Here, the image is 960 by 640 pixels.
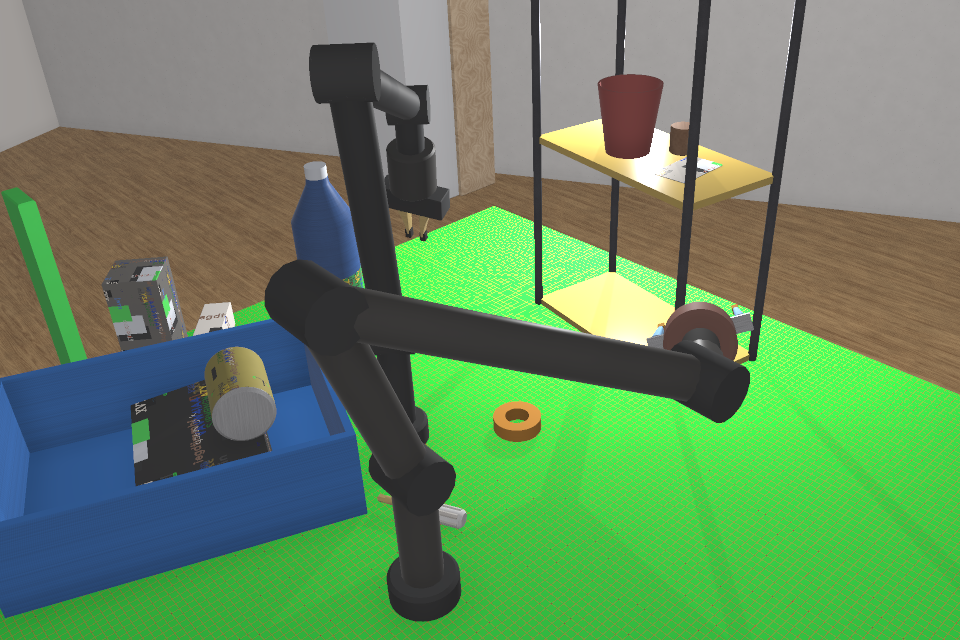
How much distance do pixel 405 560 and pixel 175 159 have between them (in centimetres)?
413.7

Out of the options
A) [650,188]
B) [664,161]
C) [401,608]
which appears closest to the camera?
[401,608]

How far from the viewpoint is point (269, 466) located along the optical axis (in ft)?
3.201

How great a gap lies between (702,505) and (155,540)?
0.623 m

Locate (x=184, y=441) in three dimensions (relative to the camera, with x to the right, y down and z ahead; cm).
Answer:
(-36.3, 14.9, 108.6)

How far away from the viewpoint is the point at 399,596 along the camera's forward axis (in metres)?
0.906

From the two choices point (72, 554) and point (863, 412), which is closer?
point (72, 554)

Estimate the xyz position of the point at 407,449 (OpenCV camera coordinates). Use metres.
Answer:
(-0.066, 0.118, 0.809)

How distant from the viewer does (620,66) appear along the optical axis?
4.409 ft

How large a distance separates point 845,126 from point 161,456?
126.87 inches

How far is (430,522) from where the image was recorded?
2.859 feet

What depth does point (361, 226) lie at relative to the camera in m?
0.947

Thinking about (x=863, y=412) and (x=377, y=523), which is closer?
(x=377, y=523)

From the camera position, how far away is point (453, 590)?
2.999 feet

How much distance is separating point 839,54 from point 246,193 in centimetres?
262.9

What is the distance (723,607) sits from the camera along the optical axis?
36.07 inches

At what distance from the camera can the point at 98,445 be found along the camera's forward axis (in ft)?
3.906
